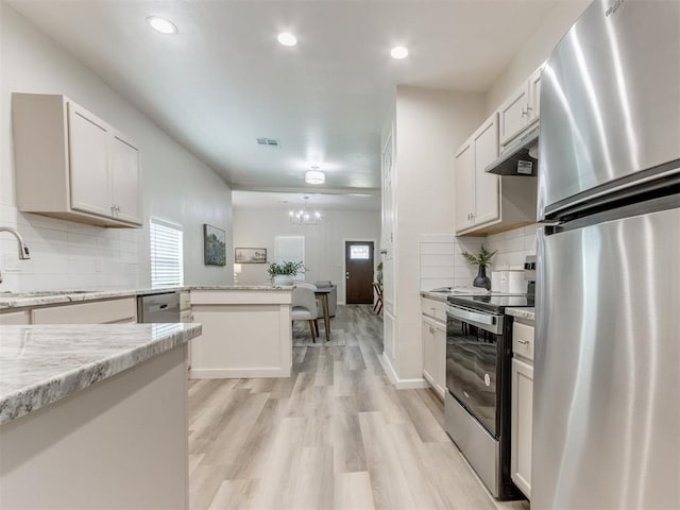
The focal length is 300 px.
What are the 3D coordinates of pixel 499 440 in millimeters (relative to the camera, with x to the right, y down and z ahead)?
(727, 843, 1354)

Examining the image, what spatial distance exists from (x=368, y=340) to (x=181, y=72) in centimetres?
384

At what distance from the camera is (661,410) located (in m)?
0.64

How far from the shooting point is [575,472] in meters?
0.85

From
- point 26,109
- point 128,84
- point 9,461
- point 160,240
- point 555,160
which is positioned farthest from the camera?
point 160,240

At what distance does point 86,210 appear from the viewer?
2174 millimetres

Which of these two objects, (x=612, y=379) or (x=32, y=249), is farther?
(x=32, y=249)

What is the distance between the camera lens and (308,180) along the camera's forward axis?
16.7ft

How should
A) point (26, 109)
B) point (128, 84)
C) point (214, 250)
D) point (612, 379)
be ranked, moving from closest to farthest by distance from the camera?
point (612, 379) < point (26, 109) < point (128, 84) < point (214, 250)

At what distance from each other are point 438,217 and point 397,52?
138 centimetres

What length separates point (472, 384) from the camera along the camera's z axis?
5.20 ft

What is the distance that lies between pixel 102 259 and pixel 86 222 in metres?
0.38

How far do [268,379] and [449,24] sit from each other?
3.26 metres

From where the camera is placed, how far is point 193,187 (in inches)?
178

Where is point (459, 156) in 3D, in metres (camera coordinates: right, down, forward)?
(1.07, -0.88, 2.66)

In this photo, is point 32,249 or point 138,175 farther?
point 138,175

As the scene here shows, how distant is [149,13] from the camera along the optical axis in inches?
78.1

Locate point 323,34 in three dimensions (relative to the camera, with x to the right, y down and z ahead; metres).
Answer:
(-0.12, -1.60, 2.16)

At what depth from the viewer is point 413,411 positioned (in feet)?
7.25

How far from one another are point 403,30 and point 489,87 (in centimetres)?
116

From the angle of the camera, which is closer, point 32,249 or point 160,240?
point 32,249

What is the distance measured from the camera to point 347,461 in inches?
64.3

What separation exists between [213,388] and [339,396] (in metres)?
1.15
